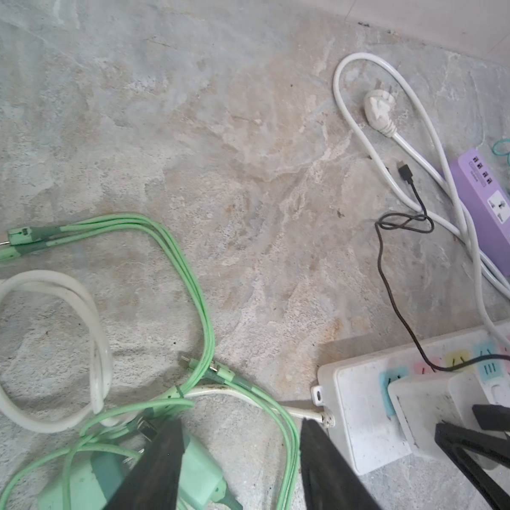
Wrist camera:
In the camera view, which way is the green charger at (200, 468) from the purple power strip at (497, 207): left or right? left
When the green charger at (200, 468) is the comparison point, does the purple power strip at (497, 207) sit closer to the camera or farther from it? farther
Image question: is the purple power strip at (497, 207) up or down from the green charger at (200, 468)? up
